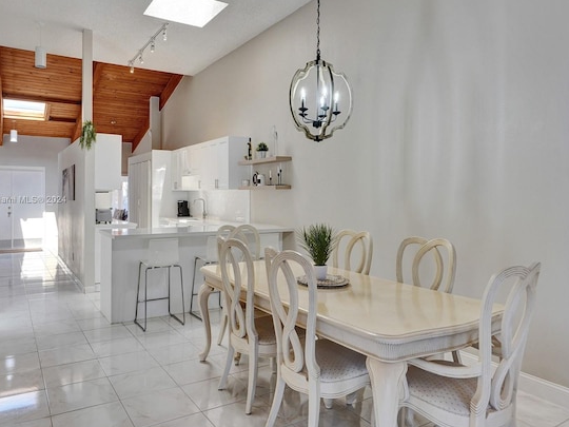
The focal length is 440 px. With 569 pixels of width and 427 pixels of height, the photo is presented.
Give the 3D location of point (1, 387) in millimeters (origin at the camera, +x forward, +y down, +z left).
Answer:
(2906, 1171, 1908)

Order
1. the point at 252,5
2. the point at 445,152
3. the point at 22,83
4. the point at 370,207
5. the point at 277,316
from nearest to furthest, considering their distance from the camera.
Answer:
the point at 277,316, the point at 445,152, the point at 370,207, the point at 252,5, the point at 22,83

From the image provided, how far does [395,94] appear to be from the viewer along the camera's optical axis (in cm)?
390

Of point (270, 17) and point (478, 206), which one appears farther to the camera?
point (270, 17)

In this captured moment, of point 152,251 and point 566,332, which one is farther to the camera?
point 152,251

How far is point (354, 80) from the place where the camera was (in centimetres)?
433

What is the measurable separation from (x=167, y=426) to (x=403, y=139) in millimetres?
2848

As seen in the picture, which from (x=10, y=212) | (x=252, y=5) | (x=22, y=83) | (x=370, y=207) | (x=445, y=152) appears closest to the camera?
(x=445, y=152)

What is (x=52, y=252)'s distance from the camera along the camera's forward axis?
9.77 meters

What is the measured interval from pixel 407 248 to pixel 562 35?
1.89m

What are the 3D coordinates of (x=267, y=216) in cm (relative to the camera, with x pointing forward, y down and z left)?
(582, 4, 24)

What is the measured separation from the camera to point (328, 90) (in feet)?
10.3

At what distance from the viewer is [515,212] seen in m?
3.02

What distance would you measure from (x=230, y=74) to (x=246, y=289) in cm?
467

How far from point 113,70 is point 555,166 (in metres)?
7.41

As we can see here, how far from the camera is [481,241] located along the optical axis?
3.25 m

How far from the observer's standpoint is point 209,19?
5209 millimetres

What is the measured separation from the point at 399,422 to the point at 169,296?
294cm

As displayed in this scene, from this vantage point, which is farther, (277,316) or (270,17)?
(270,17)

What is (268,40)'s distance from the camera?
18.6 ft

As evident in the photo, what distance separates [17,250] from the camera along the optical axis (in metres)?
10.2

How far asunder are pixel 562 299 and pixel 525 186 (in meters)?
0.75

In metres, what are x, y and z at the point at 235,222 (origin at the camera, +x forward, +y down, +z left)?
(6.45, 0.14, 0.73)
